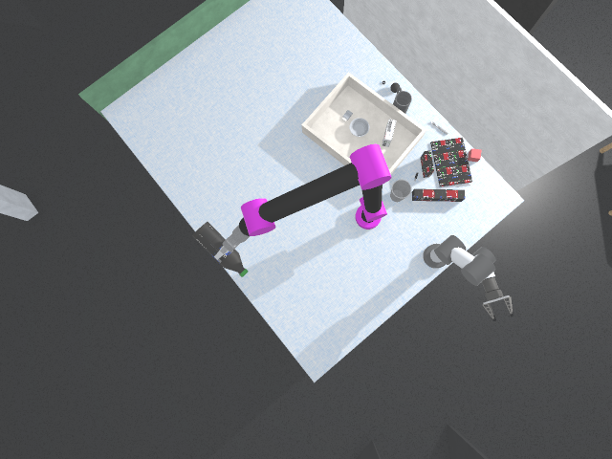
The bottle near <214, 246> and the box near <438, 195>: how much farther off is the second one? Subtracting the depth of the bottle near <214, 246> from that of the box near <438, 195> gives 0.9 ft.
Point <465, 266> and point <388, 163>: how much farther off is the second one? Subtracting the depth of point <465, 266> from that of point <388, 163> gives 1.2 ft.
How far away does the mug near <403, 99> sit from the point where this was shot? The distance from the camera to the mug near <403, 99> comes out to 5.7 ft.
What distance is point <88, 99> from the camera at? In camera coordinates, point <88, 99> has a depth of 5.6 ft.
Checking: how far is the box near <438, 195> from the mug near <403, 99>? As the crow flies, the box near <438, 195> to the mug near <403, 99> is 1.4 ft.
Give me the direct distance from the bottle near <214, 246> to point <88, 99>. Straight-line distance, the bottle near <214, 246> to point <88, 99>: 3.0 ft.
